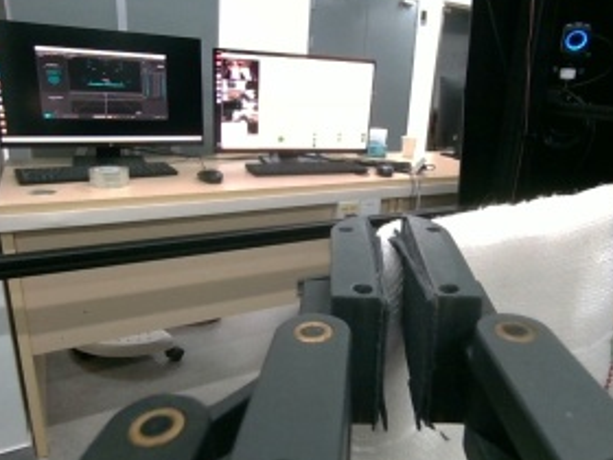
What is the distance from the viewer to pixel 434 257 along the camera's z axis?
8.5cm

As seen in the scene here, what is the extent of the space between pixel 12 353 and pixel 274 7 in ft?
8.94

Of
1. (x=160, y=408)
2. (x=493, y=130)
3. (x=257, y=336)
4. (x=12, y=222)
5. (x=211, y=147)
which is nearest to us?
(x=160, y=408)

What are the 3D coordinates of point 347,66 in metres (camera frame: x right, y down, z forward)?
(0.154, -0.610, 1.763)

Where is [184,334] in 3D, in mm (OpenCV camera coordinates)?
(-502, 434, 2011)

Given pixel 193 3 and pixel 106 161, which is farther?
pixel 193 3

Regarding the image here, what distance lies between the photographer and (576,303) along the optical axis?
0.497ft

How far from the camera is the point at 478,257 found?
0.402ft

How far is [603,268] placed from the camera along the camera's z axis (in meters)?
0.15

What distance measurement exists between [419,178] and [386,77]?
257.2 centimetres

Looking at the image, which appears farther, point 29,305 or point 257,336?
point 257,336

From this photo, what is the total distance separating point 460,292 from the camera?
7.5cm

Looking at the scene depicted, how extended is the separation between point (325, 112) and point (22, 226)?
1.07m

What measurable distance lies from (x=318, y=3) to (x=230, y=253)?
8.791ft

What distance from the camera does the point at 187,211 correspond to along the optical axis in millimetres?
1308

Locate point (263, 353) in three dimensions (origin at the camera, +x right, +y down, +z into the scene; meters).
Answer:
(-0.165, 0.489, 1.888)

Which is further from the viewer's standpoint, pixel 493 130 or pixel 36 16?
pixel 36 16

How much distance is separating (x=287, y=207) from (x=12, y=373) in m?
0.84

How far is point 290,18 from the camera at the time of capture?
10.705 feet

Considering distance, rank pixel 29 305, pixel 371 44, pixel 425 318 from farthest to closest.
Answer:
pixel 371 44 > pixel 29 305 > pixel 425 318

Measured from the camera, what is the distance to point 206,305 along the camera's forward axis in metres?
1.48

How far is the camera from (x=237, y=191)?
1.39m

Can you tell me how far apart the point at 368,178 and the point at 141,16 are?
1016mm
